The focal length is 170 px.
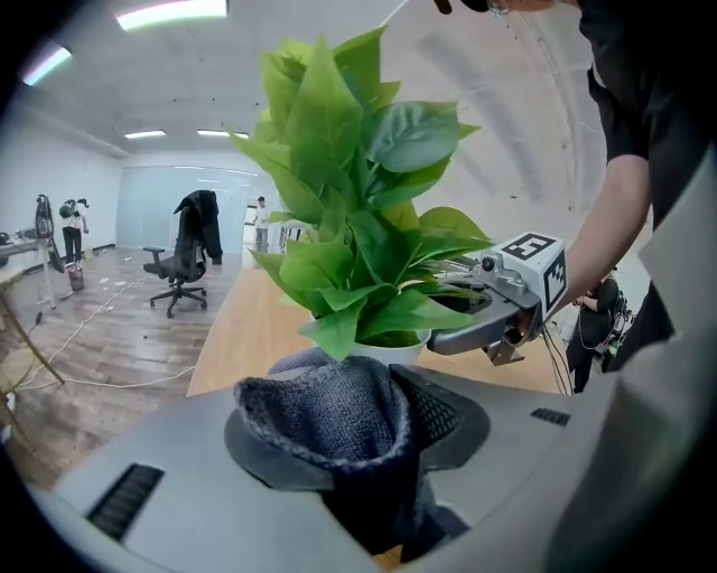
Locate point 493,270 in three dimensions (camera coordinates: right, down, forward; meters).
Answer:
(0.172, -0.022, 0.181)

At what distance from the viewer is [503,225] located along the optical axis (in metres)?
4.204

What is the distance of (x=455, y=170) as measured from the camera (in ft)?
12.804

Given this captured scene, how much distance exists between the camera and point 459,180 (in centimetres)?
436.5

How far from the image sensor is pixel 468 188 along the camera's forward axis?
4.604 metres

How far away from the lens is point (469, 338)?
0.135 metres

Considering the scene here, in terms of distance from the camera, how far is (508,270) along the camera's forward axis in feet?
0.552

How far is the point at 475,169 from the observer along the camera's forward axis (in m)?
3.493

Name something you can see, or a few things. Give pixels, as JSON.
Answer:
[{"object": "bunched grey cloth", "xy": [325, 414]}]

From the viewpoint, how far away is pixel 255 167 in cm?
370.9

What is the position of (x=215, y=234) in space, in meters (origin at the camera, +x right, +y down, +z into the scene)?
(-1.400, -0.523, 1.345)
